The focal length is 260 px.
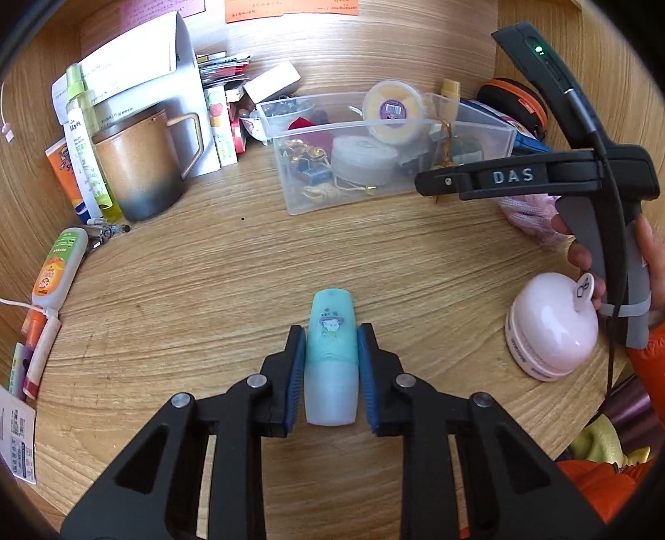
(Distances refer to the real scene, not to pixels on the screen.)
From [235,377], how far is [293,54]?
43.1 cm

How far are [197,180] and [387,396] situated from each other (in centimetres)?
31.8

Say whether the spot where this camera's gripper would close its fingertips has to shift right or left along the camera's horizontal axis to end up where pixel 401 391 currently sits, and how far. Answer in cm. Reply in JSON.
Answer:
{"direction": "right", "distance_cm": 2.2}

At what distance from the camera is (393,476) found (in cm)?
8.0

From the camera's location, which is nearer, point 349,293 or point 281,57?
point 349,293

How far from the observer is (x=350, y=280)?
0.16m

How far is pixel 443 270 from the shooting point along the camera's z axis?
163mm

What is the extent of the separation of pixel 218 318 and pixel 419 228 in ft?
0.53

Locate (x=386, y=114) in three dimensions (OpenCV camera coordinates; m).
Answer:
(0.053, -0.150, 0.213)

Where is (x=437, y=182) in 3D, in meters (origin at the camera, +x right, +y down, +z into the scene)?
(0.073, -0.060, 0.160)

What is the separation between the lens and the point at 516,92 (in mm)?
277

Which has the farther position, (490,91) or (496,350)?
(490,91)

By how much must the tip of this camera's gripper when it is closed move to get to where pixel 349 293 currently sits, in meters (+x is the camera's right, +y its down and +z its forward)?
(0.010, -0.021, 0.012)

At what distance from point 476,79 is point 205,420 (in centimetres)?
64.0

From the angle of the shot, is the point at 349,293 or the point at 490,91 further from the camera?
the point at 490,91

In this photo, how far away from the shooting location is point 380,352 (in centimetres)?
9.5

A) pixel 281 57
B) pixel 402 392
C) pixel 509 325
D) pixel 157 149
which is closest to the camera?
pixel 402 392

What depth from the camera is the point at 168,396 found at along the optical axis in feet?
0.34

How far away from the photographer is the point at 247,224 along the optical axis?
8.02 inches

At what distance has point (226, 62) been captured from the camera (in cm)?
22.8

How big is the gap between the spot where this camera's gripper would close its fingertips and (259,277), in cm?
6.5

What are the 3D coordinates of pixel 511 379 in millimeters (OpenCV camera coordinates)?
(98, 61, 104)

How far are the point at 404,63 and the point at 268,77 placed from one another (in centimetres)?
25.5

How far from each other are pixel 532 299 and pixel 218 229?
9.05 inches

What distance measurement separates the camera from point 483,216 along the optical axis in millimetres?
207

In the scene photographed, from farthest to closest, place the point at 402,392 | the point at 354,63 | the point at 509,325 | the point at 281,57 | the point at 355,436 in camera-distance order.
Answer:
the point at 354,63
the point at 281,57
the point at 509,325
the point at 355,436
the point at 402,392

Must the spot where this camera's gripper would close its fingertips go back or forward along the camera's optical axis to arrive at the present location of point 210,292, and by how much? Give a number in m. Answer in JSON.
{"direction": "forward", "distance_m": 0.024}
